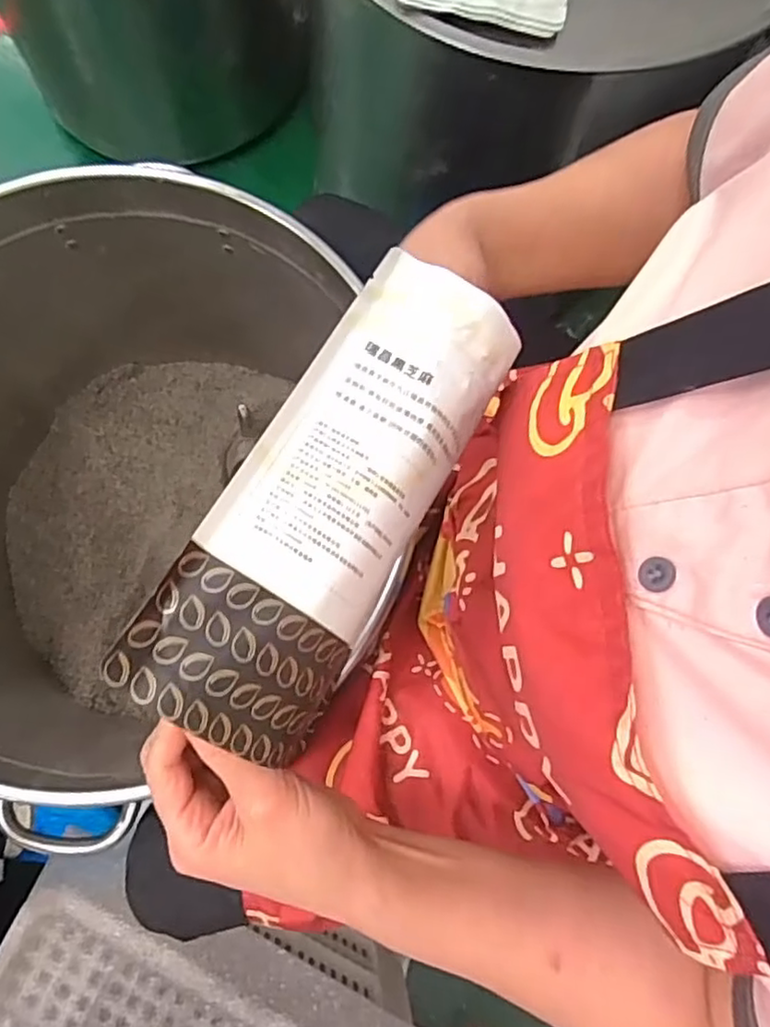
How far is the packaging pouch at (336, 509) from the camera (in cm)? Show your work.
Edge pixels: (471, 282), (188, 732)
Physical size: about 22.5 cm
Apparent size = sqrt((471 - 188)^2 + (732 - 282)^2) = 532 px
Focal length: about 640 px
Depth = focal length * physical size / apparent size = 640 * 22.5 / 532 = 27.1 cm
